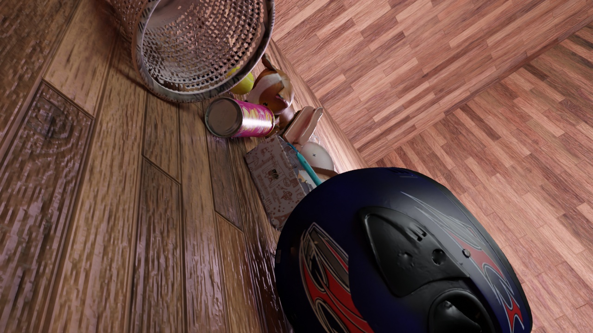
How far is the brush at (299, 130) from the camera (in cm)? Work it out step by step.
Opposite edges: (319, 107), (293, 145)
Actual span across the view ≈ 11.5 cm
Span in the image = √((319 - 293)² + (145 - 107)²) = 46 px
Focal length ≈ 430 px
Depth = focal length · actual span / span in the image = 430 · 11.5 / 46 = 107.5 cm
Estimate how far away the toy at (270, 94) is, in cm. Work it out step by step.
Opposite edges: (265, 53), (269, 135)
Actual span across the view ≈ 18.9 cm
Span in the image = √((269 - 265)² + (135 - 53)²) = 82 px
Depth = focal length · actual span / span in the image = 430 · 18.9 / 82 = 99.1 cm
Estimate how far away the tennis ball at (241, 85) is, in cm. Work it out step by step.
Opposite edges: (237, 67), (237, 94)
Actual span across the view ≈ 6.4 cm
Span in the image = 94 - 67 = 27 px
Depth = focal length · actual span / span in the image = 430 · 6.4 / 27 = 101.9 cm
